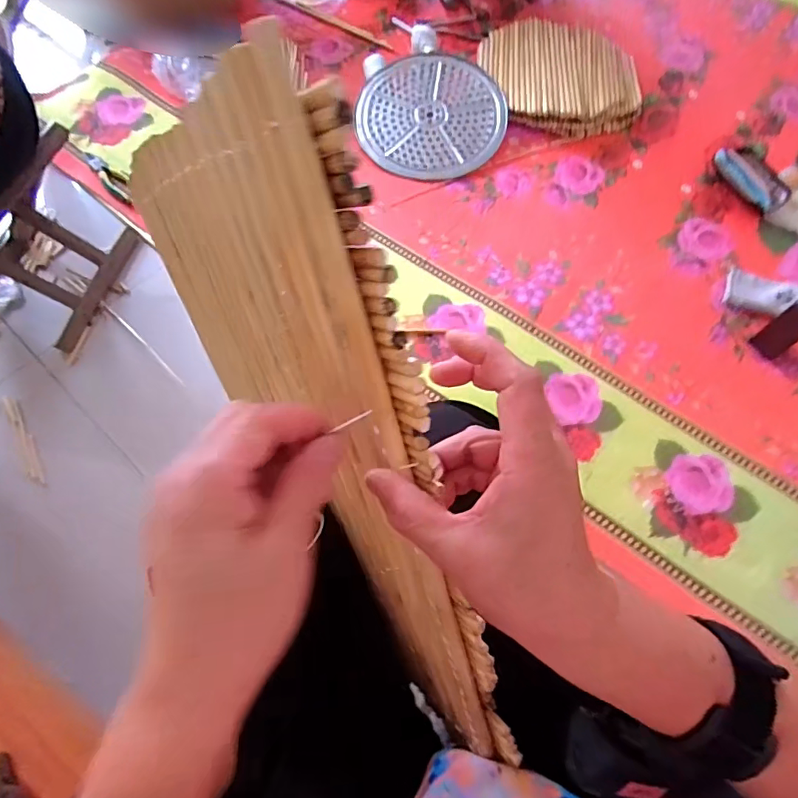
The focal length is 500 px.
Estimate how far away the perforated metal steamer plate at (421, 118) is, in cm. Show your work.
Edges: (354, 118), (507, 118)
Real size ≈ 34.2 cm
Apparent size = 507 − 354 = 153 px
Distance = focal length × real size / apparent size = 500 × 34.2 / 153 = 111.8 cm
